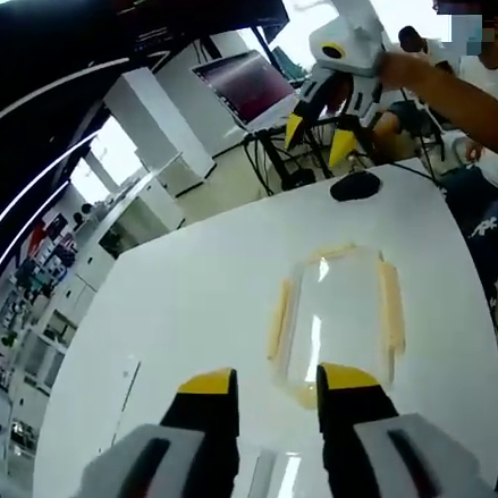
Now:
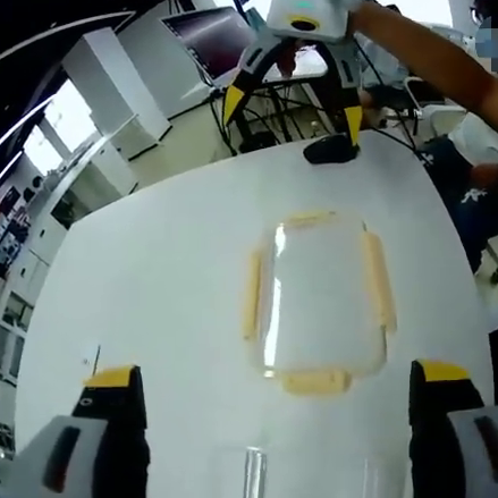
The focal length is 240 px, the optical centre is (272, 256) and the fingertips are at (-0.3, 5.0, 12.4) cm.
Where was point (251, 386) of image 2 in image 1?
[271, 401]
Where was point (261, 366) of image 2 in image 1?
[281, 384]
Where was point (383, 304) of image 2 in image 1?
[393, 327]
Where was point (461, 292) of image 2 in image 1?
[473, 318]
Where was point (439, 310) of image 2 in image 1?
[448, 334]
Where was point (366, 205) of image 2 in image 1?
[386, 238]
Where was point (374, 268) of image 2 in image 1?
[387, 295]
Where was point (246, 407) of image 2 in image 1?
[264, 420]
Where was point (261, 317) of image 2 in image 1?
[284, 339]
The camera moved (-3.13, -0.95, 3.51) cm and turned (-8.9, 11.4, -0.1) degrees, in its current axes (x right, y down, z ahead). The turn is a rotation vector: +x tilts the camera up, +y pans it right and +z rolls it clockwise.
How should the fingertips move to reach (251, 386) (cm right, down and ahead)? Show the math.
Match in image 1: (271, 401)
Lens distortion: too large to triangulate
Depth by eye ~ 22.9 cm
Right of the camera ~ -2.3 cm
Down from the camera ~ 13.9 cm
From the fingertips = (right, down, depth) - fingertips = (-2.3, 13.9, 22.9) - (-0.3, 5.0, 12.4) = (-2.0, 8.9, 10.5) cm
Is that point where the fingertips would close? no
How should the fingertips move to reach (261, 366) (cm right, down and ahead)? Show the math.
Match in image 1: (281, 384)
Lens distortion: significant, but it mostly cancels in the depth
Corrected for the turn = (281, 384) rotated by (8.9, -11.4, 0.1) degrees = (234, 341)
Parallax in x = 234 - 261 = -27 px
Pixels from centre = 234 - 272 = -38 px
Depth = (focal length * move right - pixels from centre * move ahead) / parallax = (240 * (-3.13) - (-38) * 3.51) / (-27) = (-751.2 - (-133.38)) / (-27) = -617.82 / (-27) = 22.9 cm
Right of the camera ~ -1.2 cm
Down from the camera ~ 11.4 cm
From the fingertips = (right, down, depth) - fingertips = (-1.2, 11.4, 22.9) - (-0.3, 5.0, 12.4) = (-0.9, 6.4, 10.5) cm
Is that point where the fingertips would close? no
